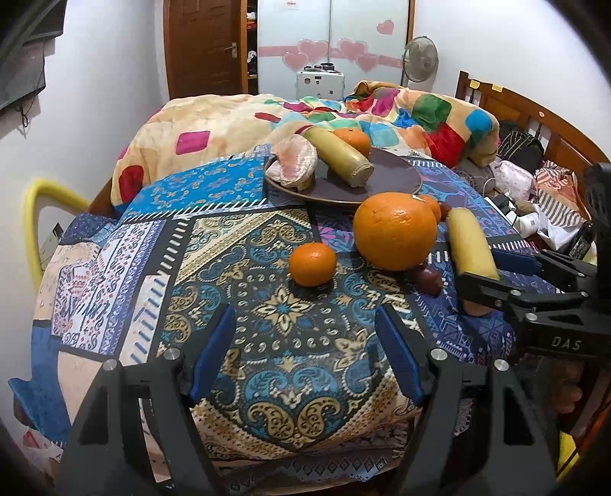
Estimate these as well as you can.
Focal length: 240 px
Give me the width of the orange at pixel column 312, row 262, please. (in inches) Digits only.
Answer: 1.2
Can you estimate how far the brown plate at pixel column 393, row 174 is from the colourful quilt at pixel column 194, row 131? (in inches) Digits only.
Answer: 20.7
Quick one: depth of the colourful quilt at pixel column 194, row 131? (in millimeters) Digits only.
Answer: 524
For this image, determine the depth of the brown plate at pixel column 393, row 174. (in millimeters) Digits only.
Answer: 284
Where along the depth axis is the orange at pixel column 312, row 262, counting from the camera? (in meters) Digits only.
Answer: 0.152
